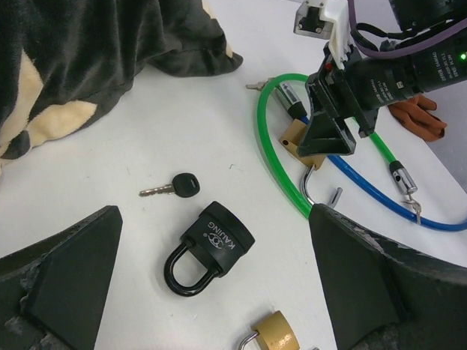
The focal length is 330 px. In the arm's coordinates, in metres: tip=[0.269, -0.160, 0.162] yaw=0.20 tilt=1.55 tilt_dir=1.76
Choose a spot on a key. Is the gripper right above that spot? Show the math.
Key: at (183, 186)
Going straight down, the gripper lands at: (137, 301)
Error right in the image ≈ 0.028 m
Error up in the image ≈ 0.115 m
Image right, in the arm's axes = (cos(yaw), sin(yaw)) = (cos(0.20), sin(0.20)) = (0.980, 0.199)
Image up, in the arm's axes = (-sin(yaw), cos(yaw)) = (-0.199, 0.980)
Move = error right × image right + error up × image up = 0.028 × (0.980, 0.199) + 0.115 × (-0.199, 0.980) = (0.005, 0.118) m
New position = tip + move = (0.269, -0.160) + (0.005, 0.118) = (0.274, -0.042) m
Length of the move = √(0.005² + 0.118²) = 0.118 m
Lined up (within 0.02 m)? 0.118 ≥ 0.02, so no
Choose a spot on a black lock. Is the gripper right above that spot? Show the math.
Black lock: at (218, 240)
Going straight down, the gripper lands at: (137, 301)
Error right in the image ≈ 0.060 m
Error up in the image ≈ 0.052 m
Image right, in the arm's axes = (cos(yaw), sin(yaw)) = (cos(0.20), sin(0.20)) = (0.980, 0.199)
Image up, in the arm's axes = (-sin(yaw), cos(yaw)) = (-0.199, 0.980)
Move = error right × image right + error up × image up = 0.060 × (0.980, 0.199) + 0.052 × (-0.199, 0.980) = (0.048, 0.063) m
New position = tip + move = (0.269, -0.160) + (0.048, 0.063) = (0.317, -0.097) m
Length of the move = √(0.048² + 0.063²) = 0.079 m
Lined up (within 0.02 m)? 0.079 ≥ 0.02, so no
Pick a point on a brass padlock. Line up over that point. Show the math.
Brass padlock: at (273, 334)
Going straight down, the gripper lands at: (137, 301)
Error right in the image ≈ 0.120 m
Error up in the image ≈ -0.018 m
Image right, in the arm's axes = (cos(yaw), sin(yaw)) = (cos(0.20), sin(0.20)) = (0.980, 0.199)
Image up, in the arm's axes = (-sin(yaw), cos(yaw)) = (-0.199, 0.980)
Move = error right × image right + error up × image up = 0.120 × (0.980, 0.199) + (-0.018) × (-0.199, 0.980) = (0.121, 0.006) m
New position = tip + move = (0.269, -0.160) + (0.121, 0.006) = (0.390, -0.154) m
Length of the move = √(0.121² + 0.006²) = 0.121 m
Already lined up (within 0.02 m)? 0.121 ≥ 0.02, so no
